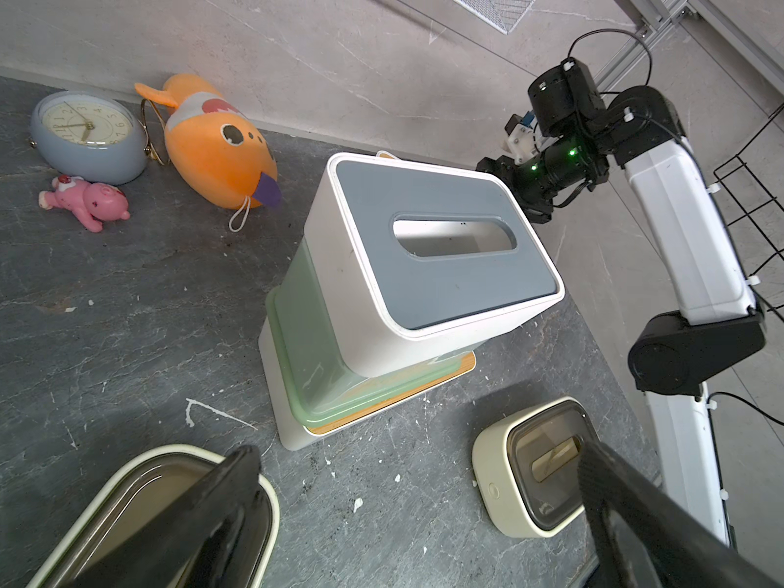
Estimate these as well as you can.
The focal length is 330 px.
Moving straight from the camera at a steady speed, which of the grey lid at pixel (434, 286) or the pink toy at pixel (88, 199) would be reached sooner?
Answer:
The grey lid
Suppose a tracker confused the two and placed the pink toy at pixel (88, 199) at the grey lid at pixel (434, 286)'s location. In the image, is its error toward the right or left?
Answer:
Right
